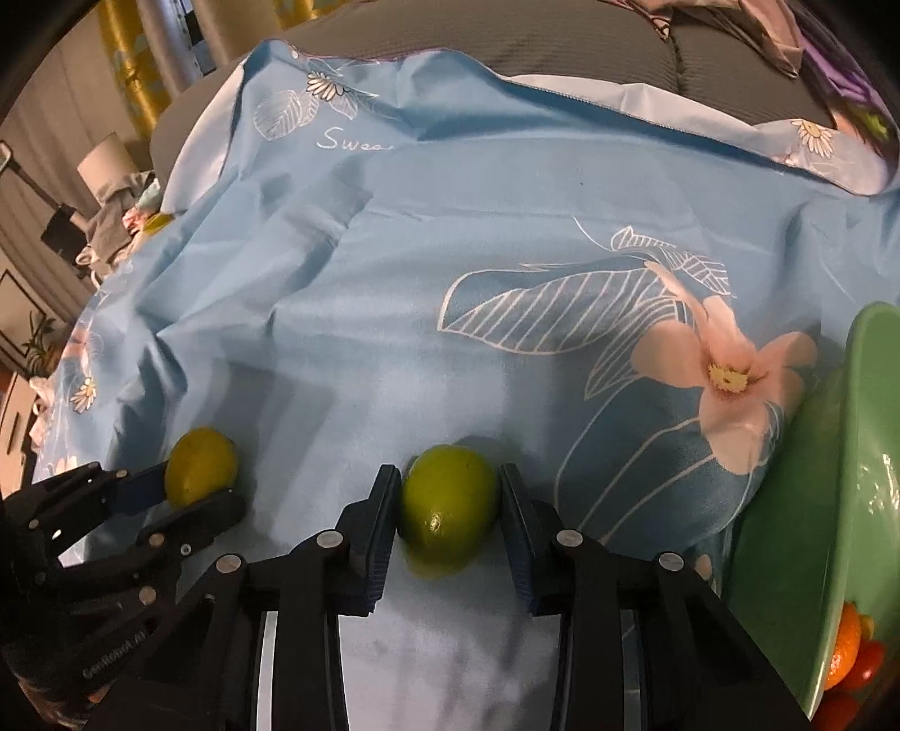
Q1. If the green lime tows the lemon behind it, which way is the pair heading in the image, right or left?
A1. right

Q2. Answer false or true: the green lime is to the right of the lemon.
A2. true

